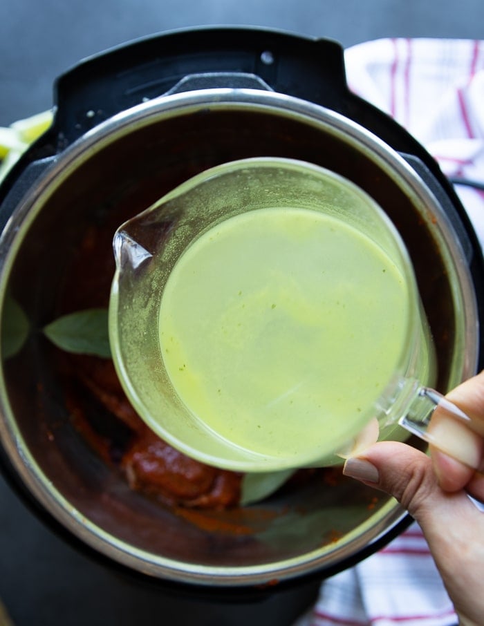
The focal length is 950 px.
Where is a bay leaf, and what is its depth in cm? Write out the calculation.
Location: (81, 332)
Opposite edges: (43, 329), (108, 334)
Size in pixels = √((108 - 43)² + (334 - 329)²) = 65 px
Actual size ≈ 3.9 cm
Distance = focal length × actual size / size in pixels = 950 × 3.9 / 65 = 57.0 cm
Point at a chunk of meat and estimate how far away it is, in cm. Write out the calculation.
Location: (178, 476)
Opposite edges: (125, 455), (238, 499)
Size in pixels = √((238 - 125)² + (499 - 455)²) = 121 px
Actual size ≈ 7.5 cm
Distance = focal length × actual size / size in pixels = 950 × 7.5 / 121 = 58.9 cm
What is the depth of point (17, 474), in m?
0.519
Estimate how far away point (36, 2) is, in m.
0.679
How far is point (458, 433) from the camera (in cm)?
44.0
